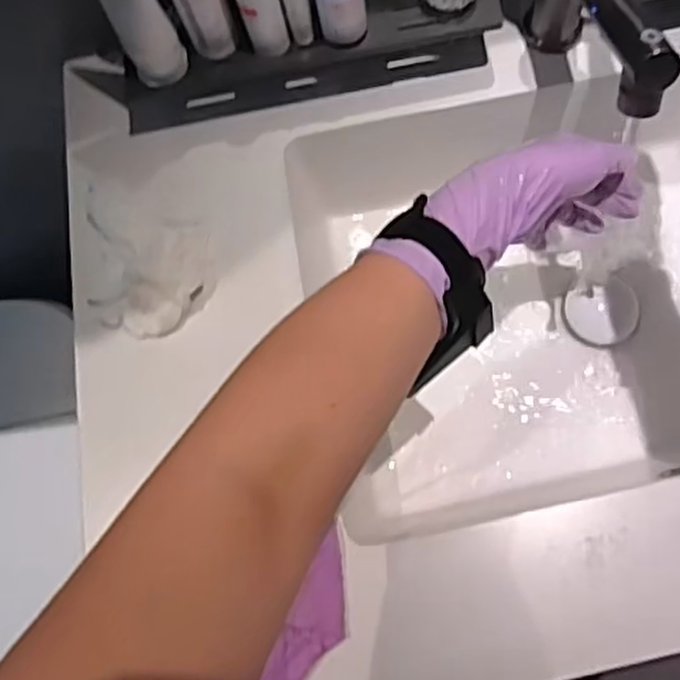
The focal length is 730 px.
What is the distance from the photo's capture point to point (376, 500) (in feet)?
2.011

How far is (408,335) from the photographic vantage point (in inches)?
13.16

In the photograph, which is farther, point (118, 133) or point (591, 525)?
point (118, 133)

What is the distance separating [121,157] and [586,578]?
474 millimetres

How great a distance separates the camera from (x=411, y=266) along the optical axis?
339mm

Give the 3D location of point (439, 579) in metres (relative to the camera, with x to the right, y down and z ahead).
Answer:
(0.067, 0.156, 0.497)

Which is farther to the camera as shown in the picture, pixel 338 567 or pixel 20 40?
pixel 20 40

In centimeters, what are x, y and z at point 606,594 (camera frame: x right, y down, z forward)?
(17.3, 16.4, 47.9)

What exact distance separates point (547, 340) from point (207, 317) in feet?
1.001

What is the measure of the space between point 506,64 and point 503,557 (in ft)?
1.297

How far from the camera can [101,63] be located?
64.7cm

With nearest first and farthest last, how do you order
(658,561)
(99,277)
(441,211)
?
1. (441,211)
2. (658,561)
3. (99,277)

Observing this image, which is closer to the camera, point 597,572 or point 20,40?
point 597,572

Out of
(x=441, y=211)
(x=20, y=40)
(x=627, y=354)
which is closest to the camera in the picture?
(x=441, y=211)

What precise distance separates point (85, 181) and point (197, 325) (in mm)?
158

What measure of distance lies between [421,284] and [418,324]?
0.019 meters

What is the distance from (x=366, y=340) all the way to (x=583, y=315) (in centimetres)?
40.4

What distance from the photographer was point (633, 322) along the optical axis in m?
0.644

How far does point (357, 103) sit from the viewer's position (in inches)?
23.79

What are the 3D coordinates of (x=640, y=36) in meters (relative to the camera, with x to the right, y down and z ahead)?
(0.180, -0.181, 0.407)

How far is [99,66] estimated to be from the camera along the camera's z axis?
0.644 meters

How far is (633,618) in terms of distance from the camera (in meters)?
0.475

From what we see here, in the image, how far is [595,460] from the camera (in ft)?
2.049
